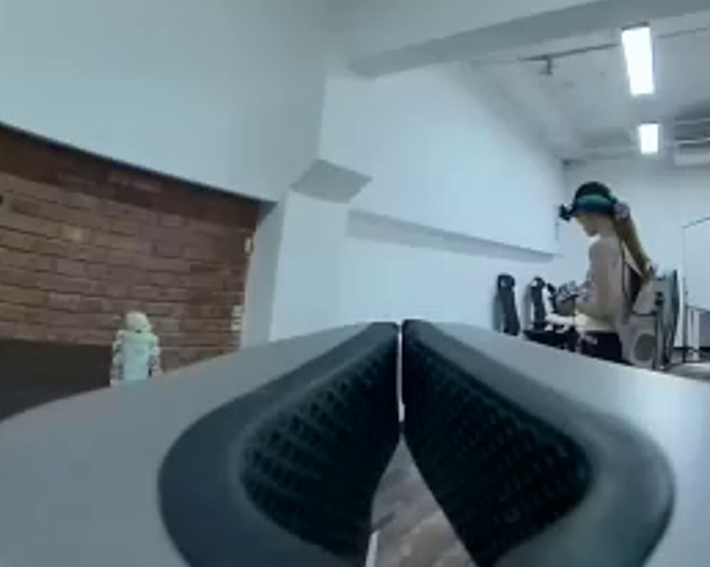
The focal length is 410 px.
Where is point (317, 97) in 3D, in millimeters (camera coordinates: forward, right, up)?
(1949, -202, 910)

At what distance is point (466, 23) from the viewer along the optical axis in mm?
1525

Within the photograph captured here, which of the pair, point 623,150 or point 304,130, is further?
point 623,150

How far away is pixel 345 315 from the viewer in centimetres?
286.1

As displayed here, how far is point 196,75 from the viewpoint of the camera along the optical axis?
5.308ft

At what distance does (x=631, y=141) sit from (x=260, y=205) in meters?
6.05

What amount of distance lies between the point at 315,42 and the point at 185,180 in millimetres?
1112

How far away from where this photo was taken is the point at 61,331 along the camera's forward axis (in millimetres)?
1559

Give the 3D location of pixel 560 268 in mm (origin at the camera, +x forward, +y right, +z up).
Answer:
(6408, 3245, 90)

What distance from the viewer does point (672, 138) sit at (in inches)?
198.38

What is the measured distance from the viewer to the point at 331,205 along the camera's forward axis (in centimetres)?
230.9

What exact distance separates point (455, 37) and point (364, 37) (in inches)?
21.37

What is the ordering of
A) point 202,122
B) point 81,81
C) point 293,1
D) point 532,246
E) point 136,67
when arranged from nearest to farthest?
point 81,81 < point 136,67 < point 202,122 < point 293,1 < point 532,246

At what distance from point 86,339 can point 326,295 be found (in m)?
1.18

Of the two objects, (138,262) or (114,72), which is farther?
(138,262)

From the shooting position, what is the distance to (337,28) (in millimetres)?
2027

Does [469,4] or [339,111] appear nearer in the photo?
[469,4]

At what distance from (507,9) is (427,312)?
267.9 cm

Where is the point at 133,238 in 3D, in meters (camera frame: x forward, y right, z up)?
(1.721, -0.938, 0.144)

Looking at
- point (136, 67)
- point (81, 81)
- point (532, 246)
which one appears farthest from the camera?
point (532, 246)

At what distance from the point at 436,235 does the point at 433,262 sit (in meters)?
0.24

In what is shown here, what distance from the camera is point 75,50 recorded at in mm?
1225

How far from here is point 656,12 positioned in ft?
3.78
